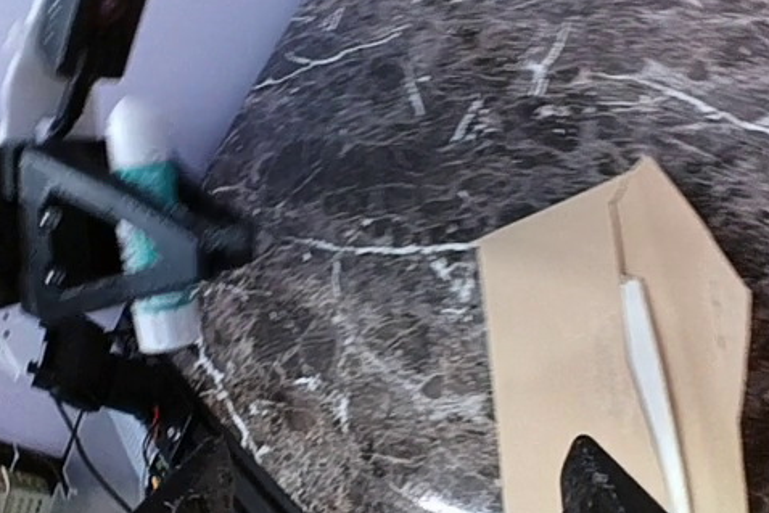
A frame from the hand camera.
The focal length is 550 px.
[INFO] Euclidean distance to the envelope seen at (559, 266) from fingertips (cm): 23.5
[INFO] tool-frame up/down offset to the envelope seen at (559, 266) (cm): down 8.7
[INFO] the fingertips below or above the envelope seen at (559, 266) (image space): below
